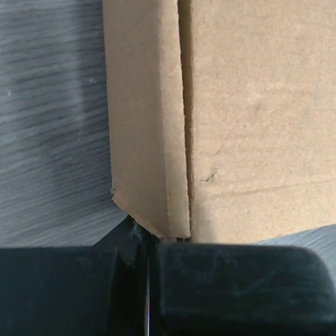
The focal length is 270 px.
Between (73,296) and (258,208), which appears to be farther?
(258,208)

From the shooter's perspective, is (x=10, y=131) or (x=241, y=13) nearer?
(x=241, y=13)

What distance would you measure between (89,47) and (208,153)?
7.6 cm

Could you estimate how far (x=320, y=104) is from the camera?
0.111 metres

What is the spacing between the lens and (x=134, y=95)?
0.320 ft

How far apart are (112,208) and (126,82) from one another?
67mm

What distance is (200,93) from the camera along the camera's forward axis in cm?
8.4

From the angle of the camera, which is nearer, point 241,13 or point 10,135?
point 241,13

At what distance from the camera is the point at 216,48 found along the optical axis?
85 mm

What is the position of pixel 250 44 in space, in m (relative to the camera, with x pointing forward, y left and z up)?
(0.092, -0.027, 0.041)

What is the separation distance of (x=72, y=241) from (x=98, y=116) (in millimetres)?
65

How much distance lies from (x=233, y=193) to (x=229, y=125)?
0.023 m

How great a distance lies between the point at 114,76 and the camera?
11.5 centimetres

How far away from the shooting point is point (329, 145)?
0.116 meters

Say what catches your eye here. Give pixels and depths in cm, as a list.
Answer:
- box (263, 105): 9.7 cm

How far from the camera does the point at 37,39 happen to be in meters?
0.111

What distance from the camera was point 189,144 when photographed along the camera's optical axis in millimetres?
85

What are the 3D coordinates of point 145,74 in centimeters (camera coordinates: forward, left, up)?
(8.8, 0.7, 3.0)
